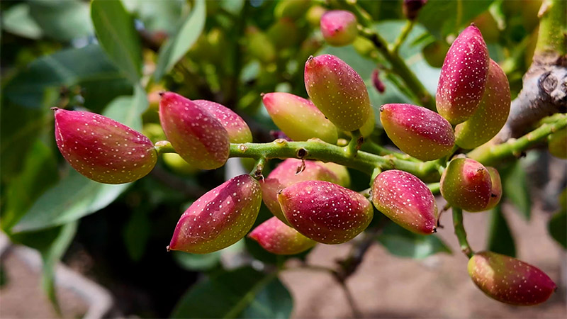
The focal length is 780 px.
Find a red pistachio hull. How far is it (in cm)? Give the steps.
Pixel: (103, 147)
Opposite edges: (55, 126), (152, 169)
Size in the image = √((152 - 55)² + (169 - 126)²) = 106 px
Actual size ≈ 2.3 cm
Distance = focal length × actual size / size in the image = 780 × 2.3 / 106 = 16.9 cm
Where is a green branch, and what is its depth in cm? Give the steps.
Pixel: (461, 232)
Opposite edges: (453, 207), (468, 257)
Size in the image = √((468 - 453)² + (257 - 207)²) = 52 px
Actual size ≈ 1.3 cm
Distance = focal length × actual size / size in the image = 780 × 1.3 / 52 = 19.5 cm
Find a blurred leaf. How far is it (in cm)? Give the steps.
Pixel: (80, 186)
Opposite edges: (27, 230), (147, 100)
Size in the image = √((147 - 27)² + (230 - 100)²) = 177 px
Actual size ≈ 6.0 cm
Distance = focal length × actual size / size in the image = 780 × 6.0 / 177 = 26.4 cm
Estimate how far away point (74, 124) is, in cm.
16.8
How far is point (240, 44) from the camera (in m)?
0.360
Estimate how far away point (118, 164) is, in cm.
17.1
